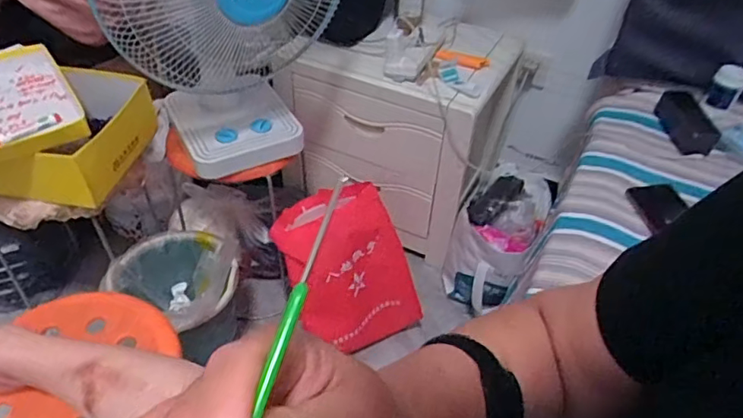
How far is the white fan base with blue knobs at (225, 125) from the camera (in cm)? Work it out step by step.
Edge pixels: (181, 140), (288, 108)
Real size ~ 22.5 cm
Apparent size = sqrt((288 - 181)**2 + (140 - 108)**2) = 112 px
Focal length ~ 540 px
Distance from the camera = focal length * real size / apparent size = 540 * 22.5 / 112 = 108.5 cm
